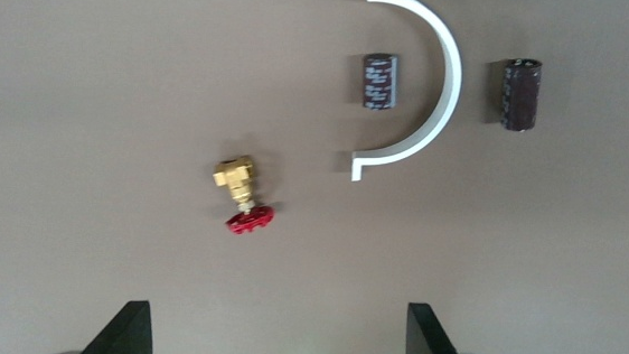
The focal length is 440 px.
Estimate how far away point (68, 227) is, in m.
0.504
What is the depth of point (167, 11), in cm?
39.0
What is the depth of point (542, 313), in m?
0.548
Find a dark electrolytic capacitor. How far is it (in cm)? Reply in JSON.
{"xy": [522, 73], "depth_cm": 37.8}
